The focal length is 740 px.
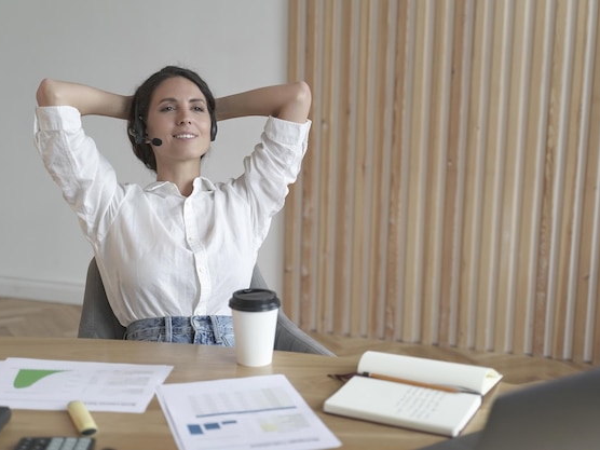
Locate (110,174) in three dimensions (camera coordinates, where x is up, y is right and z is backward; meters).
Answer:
(0.13, -0.50, -1.96)

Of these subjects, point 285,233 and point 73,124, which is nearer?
point 73,124

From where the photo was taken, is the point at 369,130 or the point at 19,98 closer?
the point at 369,130

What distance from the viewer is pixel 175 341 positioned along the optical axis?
6.05 ft

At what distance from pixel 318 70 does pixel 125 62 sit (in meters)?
1.22

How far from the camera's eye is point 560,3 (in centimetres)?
344

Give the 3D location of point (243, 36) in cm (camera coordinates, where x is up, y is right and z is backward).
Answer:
(103, -31, -402)

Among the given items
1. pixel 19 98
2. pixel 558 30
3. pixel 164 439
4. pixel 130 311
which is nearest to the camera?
pixel 164 439

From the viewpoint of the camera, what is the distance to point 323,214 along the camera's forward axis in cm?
393

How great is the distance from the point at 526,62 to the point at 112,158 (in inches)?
94.7

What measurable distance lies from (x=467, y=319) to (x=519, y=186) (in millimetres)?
718

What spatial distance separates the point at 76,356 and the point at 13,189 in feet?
11.6

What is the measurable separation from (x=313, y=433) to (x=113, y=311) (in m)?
0.94

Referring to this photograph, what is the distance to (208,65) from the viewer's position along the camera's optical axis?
13.5 feet

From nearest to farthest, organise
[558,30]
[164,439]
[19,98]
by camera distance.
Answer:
[164,439] → [558,30] → [19,98]

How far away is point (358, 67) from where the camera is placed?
12.4ft

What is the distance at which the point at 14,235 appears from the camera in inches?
186

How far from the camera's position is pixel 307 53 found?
12.6ft

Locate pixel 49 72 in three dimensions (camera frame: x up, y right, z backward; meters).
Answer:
(0.93, -1.53, -4.51)

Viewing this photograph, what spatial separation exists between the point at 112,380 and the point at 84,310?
2.07 ft

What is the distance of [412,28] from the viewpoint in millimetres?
3680

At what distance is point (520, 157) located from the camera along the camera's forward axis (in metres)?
3.62
